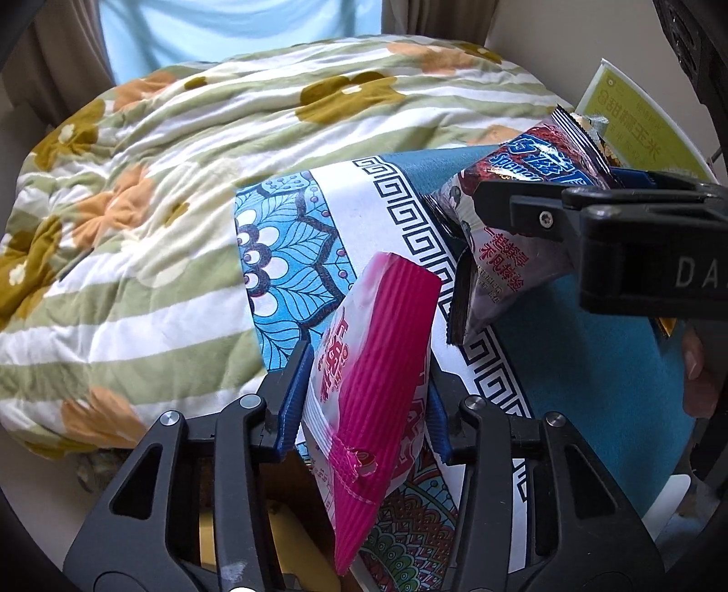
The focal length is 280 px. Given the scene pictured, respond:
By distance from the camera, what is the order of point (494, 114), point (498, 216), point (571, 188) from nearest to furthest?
point (571, 188) < point (498, 216) < point (494, 114)

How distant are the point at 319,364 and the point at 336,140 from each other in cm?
48.1

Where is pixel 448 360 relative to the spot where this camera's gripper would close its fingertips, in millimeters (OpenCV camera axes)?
(48, 10, 16)

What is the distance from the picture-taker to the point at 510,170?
0.112m

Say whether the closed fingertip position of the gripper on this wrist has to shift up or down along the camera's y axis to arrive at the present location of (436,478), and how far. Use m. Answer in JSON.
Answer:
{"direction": "down", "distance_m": 0.070}

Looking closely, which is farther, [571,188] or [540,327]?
[540,327]

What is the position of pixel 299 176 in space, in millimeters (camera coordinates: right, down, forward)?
(-52, -85, 216)

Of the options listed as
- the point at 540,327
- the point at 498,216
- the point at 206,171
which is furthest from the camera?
the point at 206,171

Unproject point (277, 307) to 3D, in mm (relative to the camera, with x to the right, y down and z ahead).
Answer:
(-48, 16, 153)

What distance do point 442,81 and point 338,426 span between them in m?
0.837

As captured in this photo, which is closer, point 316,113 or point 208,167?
point 208,167

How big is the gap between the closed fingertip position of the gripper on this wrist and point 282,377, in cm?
4.9

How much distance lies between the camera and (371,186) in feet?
0.649

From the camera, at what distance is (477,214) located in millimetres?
114

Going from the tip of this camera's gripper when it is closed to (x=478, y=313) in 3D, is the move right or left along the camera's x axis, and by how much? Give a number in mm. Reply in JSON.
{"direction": "right", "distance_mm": 60}

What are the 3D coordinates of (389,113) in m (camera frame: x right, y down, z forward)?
(0.057, -0.344, 0.507)

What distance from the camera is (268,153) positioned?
467 mm

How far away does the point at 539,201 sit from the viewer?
81 millimetres

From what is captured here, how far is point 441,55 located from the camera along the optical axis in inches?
25.55

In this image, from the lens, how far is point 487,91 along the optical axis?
62.5 cm

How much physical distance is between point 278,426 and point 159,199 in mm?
547

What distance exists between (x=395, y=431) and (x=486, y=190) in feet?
0.317

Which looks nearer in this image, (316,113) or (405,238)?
(405,238)

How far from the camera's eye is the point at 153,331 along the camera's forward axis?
335mm

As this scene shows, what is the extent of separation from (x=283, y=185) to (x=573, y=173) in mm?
197

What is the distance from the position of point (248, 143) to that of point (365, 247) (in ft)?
1.487

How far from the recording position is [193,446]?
0.059 metres
